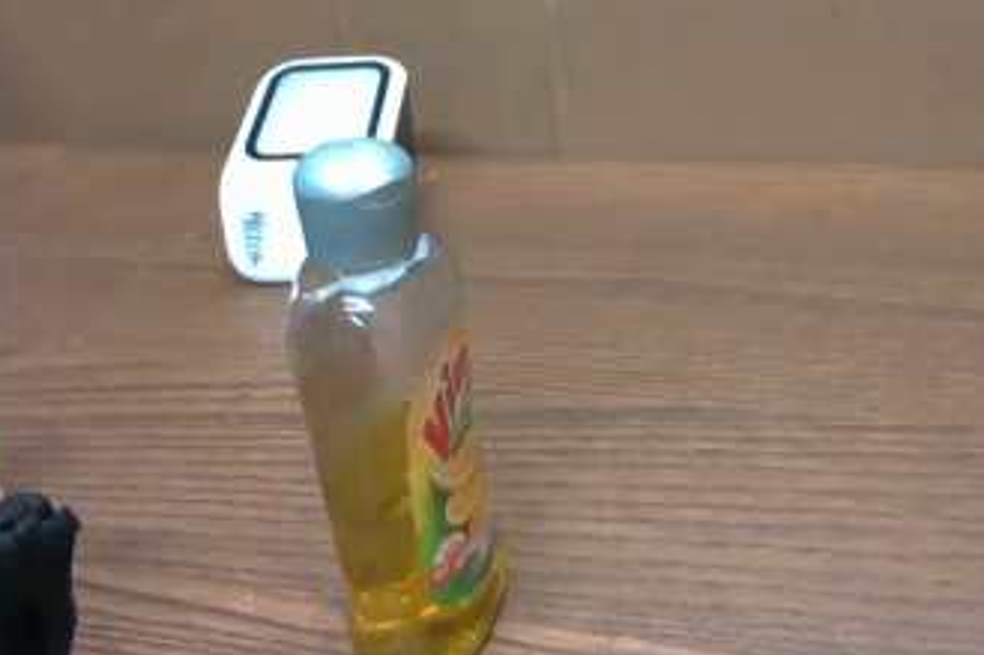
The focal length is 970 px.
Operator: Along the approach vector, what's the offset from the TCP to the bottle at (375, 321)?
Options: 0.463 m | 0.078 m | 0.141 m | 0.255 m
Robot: 0.141 m
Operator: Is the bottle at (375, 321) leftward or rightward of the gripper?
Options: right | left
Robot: left
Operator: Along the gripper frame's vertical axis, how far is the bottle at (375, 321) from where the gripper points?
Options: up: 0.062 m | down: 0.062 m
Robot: down: 0.062 m
